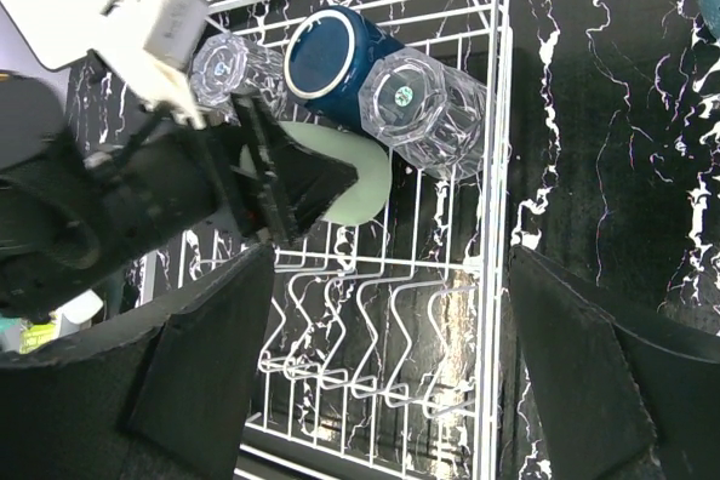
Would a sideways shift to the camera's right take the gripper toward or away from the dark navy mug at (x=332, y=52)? Away from
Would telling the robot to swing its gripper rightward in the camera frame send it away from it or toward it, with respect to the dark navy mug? Away from it
